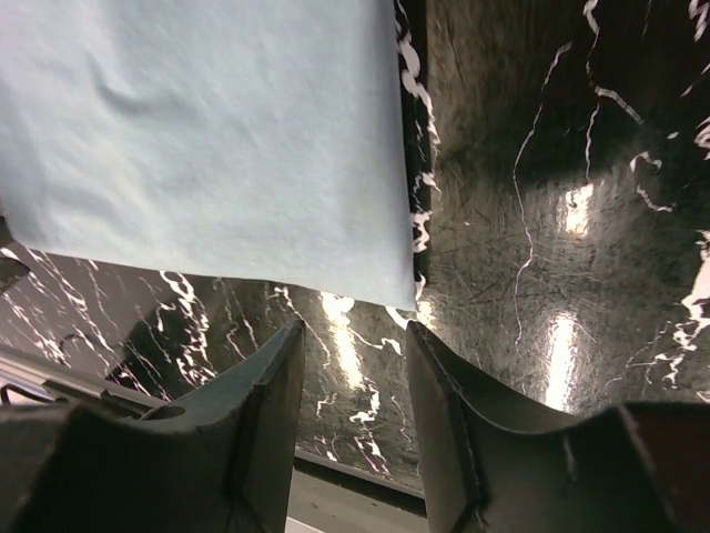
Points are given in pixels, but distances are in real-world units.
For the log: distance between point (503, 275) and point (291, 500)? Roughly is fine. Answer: The distance is about 388 millimeters.
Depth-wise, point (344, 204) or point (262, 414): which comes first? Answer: Point (262, 414) is nearer.
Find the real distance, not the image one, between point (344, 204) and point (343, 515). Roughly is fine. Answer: They're about 363 millimeters apart.
